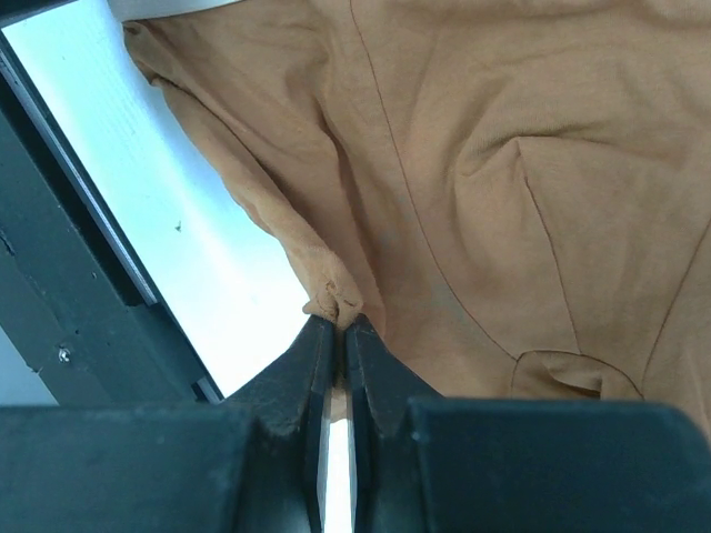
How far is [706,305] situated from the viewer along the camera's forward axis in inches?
5.93

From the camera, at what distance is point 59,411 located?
0.03 m

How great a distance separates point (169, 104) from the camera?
0.19 m

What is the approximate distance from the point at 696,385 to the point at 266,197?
15.6 cm

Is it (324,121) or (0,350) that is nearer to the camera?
(324,121)

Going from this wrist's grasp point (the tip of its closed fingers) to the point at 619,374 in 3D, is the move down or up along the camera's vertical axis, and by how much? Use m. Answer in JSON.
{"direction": "down", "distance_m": 0.020}

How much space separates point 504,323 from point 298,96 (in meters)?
0.11

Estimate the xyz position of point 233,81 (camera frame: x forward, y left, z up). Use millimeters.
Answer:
(181, 46, 70)

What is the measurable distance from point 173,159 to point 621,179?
0.18 metres

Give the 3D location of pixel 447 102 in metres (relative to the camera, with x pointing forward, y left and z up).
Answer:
(0.159, -0.030, 0.054)

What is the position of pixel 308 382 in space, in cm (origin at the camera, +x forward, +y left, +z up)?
(9.2, 0.9, -2.2)

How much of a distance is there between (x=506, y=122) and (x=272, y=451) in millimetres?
136

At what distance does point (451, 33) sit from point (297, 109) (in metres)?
0.06

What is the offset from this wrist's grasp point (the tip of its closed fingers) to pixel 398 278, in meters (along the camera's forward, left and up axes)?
(0.036, -0.022, 0.014)

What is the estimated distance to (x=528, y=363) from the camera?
0.595 feet

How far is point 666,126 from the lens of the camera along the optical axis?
0.14 m

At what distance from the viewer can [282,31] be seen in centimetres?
17.3

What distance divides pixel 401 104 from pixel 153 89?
0.372ft

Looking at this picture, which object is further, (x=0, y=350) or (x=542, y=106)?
(x=0, y=350)

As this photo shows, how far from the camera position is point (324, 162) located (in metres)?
0.18

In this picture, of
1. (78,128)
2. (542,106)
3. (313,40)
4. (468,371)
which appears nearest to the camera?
(542,106)

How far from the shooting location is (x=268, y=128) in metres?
0.18

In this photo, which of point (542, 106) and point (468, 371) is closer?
point (542, 106)

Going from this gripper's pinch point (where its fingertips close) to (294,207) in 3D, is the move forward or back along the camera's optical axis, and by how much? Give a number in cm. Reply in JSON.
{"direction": "forward", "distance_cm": 3.3}

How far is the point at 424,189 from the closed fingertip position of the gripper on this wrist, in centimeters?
5.9

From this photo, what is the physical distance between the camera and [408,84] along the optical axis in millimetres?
162

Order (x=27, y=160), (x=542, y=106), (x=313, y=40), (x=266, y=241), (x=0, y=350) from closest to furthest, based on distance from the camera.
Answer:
1. (x=542, y=106)
2. (x=313, y=40)
3. (x=266, y=241)
4. (x=27, y=160)
5. (x=0, y=350)
